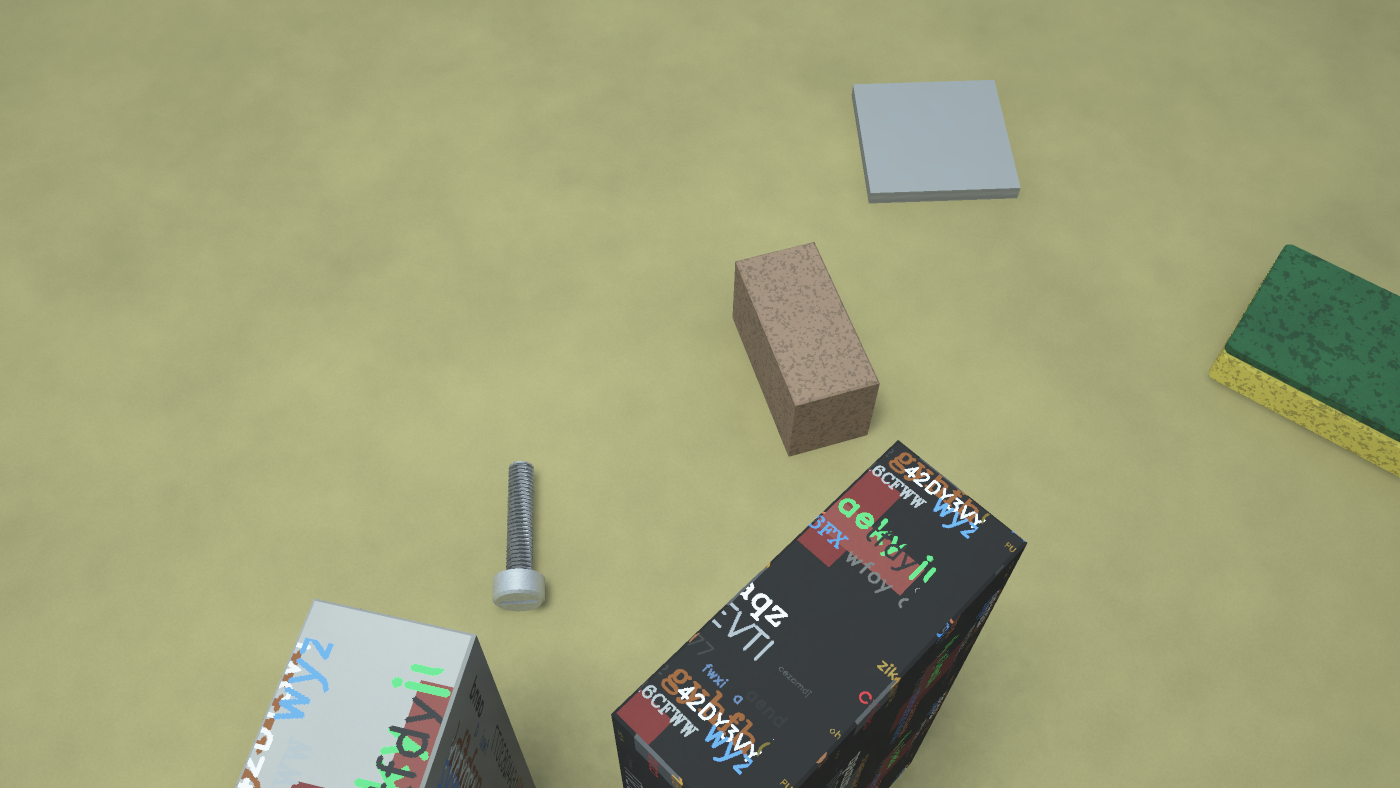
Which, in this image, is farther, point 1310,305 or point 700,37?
point 700,37

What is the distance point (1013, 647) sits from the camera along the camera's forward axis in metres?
0.46

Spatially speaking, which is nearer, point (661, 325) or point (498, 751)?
point (498, 751)

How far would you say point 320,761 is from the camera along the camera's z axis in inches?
10.51

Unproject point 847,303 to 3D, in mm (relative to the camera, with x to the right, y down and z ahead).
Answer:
(63, -39, 543)

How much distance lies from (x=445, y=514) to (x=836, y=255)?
8.01 inches

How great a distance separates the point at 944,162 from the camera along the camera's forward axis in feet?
1.89

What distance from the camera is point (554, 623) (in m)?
0.47

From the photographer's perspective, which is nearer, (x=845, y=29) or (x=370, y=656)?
(x=370, y=656)

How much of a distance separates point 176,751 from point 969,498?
0.30m

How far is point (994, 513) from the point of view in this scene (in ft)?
1.61

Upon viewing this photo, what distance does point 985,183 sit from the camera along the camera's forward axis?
57.0cm

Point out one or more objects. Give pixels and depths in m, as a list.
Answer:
- box (803, 349): 0.482 m
- tile (934, 142): 0.583 m

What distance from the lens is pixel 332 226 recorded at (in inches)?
22.18

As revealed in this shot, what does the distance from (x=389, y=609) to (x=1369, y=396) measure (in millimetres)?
383

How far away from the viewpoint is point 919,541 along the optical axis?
28.6 centimetres

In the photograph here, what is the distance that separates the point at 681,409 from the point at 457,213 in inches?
5.68

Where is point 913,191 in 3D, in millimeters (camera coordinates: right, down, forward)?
(96, -91, 567)
